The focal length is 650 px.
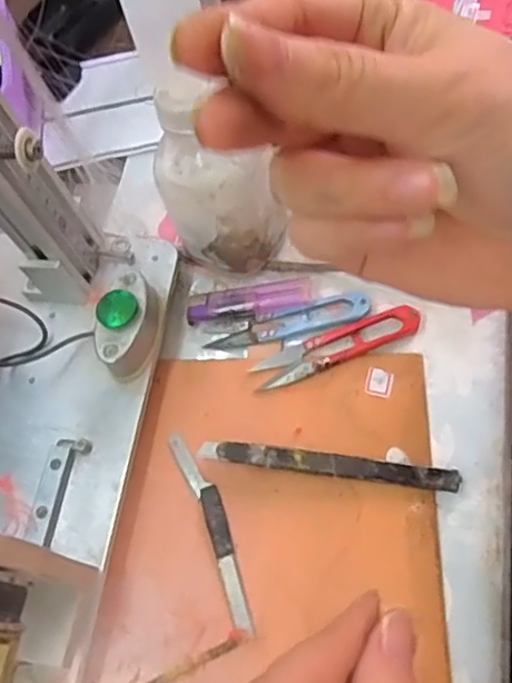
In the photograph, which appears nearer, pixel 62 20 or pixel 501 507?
pixel 501 507

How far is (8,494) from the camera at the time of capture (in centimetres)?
35.7

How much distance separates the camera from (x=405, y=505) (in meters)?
0.342

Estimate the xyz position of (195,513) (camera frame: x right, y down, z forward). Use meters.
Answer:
(-0.033, 0.093, 0.360)

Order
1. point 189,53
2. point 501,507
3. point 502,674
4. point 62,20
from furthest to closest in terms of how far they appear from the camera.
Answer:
point 62,20, point 501,507, point 502,674, point 189,53

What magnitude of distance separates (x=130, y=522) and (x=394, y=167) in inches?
10.64

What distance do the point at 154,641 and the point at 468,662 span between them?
0.496ft

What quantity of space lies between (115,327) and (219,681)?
0.184m

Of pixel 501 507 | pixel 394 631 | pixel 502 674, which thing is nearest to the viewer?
pixel 394 631

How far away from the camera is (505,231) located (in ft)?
0.573

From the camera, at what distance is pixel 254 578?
1.111ft

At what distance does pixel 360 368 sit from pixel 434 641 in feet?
0.468

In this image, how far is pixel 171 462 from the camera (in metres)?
0.373

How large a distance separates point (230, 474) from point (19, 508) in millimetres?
112

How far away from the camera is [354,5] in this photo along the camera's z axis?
0.171 metres

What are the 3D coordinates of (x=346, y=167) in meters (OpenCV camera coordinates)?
(0.023, -0.045, 0.165)

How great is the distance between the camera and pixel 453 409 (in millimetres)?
361

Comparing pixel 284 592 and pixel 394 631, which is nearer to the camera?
pixel 394 631

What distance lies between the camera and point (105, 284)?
1.348ft

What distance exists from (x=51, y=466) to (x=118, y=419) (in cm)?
4.2

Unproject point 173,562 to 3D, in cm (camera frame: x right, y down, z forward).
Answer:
(-4.4, 11.6, 35.1)

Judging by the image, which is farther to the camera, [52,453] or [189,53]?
[52,453]

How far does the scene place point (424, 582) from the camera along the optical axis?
1.073ft
